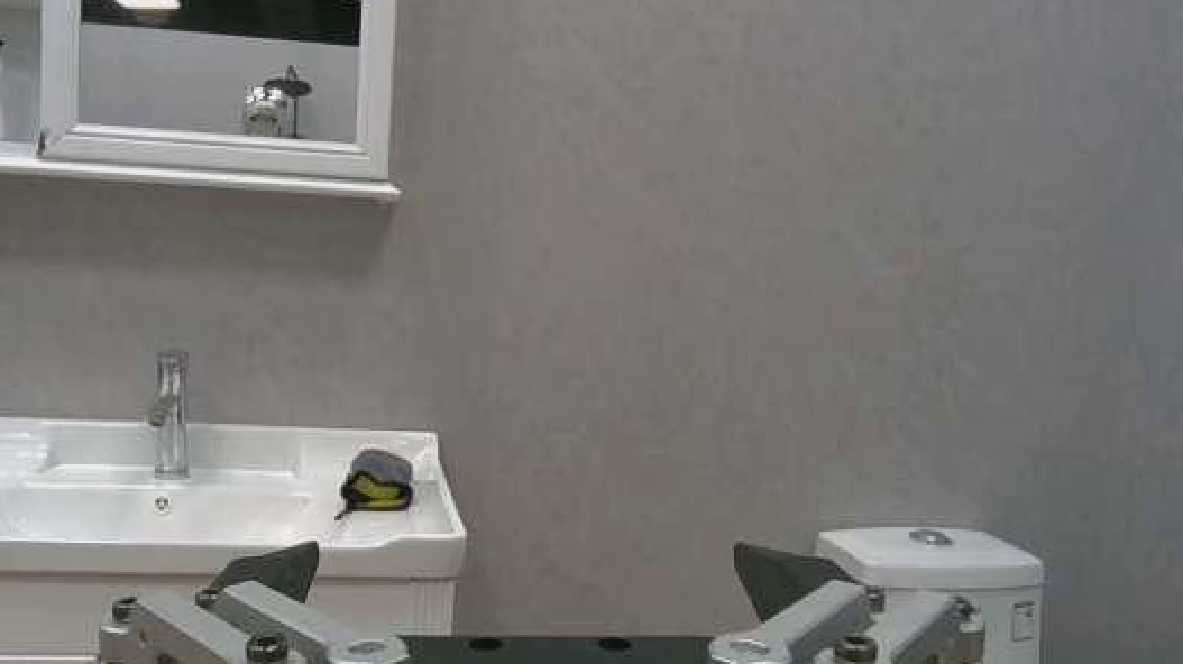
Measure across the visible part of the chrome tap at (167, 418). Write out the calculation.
Actual span ≈ 19.5 cm
Opposite edges: (167, 351), (167, 478)
Span in the image = 478 - 351 = 127 px
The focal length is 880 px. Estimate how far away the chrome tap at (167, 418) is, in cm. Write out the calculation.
Distance from the camera = focal length × actual span / span in the image = 880 × 19.5 / 127 = 135.1 cm
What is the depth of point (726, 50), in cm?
142.2
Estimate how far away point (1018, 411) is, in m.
1.556
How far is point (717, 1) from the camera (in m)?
1.409
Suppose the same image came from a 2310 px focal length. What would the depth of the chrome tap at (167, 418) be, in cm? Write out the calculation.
Distance from the camera = focal length × actual span / span in the image = 2310 × 19.5 / 127 = 354.7 cm
